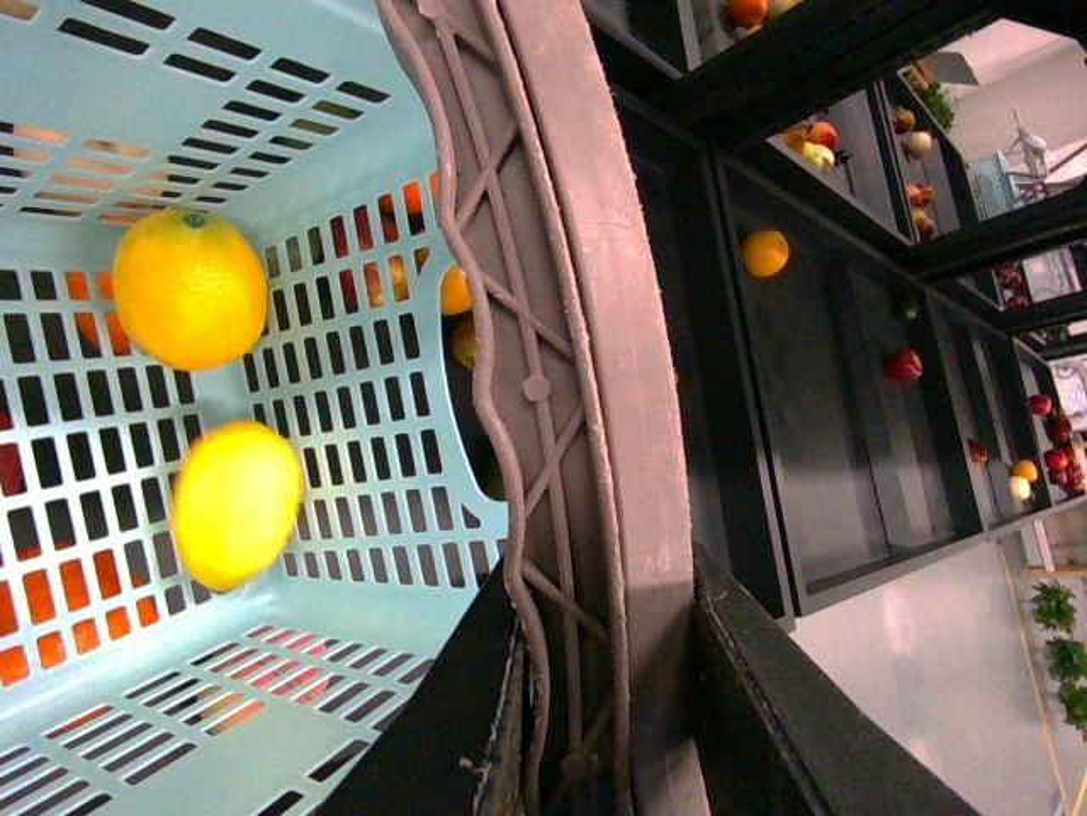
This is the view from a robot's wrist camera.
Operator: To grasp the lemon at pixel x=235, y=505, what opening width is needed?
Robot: 2.4 inches
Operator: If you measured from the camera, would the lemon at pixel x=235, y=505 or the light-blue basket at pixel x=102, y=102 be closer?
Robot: the light-blue basket
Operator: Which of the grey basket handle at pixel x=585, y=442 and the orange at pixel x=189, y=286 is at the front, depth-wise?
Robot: the grey basket handle
